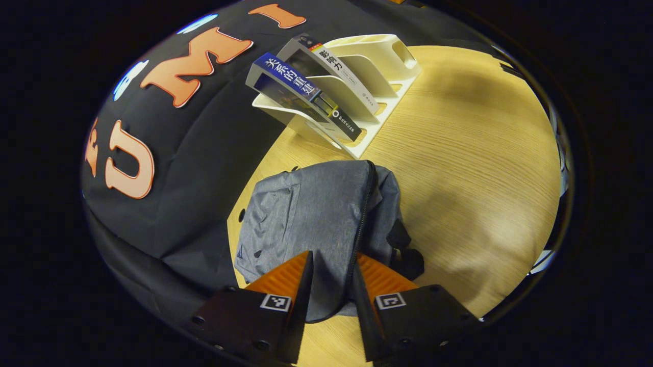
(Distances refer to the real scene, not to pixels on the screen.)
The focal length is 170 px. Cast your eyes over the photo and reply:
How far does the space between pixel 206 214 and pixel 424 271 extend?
2.619 feet

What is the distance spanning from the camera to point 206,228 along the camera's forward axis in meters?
0.621

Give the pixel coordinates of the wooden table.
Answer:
(474,168)

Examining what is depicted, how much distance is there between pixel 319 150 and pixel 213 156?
0.418m

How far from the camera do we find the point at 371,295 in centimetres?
7.1

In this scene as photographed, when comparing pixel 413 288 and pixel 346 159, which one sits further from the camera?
pixel 346 159

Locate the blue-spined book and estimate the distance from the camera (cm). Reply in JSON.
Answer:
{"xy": [301, 94], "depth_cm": 21.1}

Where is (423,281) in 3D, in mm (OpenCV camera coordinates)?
(111, 122, 131)

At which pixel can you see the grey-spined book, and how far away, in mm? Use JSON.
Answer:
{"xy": [341, 73], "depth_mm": 218}

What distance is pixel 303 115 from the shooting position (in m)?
0.196

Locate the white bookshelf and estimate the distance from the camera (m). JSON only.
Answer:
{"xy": [346, 97], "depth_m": 0.231}

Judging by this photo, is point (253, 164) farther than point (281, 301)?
Yes

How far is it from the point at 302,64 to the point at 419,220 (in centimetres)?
36.4

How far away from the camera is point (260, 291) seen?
0.074 m

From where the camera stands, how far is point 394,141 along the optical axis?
0.240 m

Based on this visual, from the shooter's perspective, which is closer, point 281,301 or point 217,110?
point 281,301

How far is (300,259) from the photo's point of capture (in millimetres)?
126

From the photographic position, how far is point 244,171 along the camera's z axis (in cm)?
61.0

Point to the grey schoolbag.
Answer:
[316,219]

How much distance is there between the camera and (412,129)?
224mm

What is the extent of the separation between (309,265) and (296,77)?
0.898 feet

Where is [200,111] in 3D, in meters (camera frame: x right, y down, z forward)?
(-0.424, -0.292, 0.367)
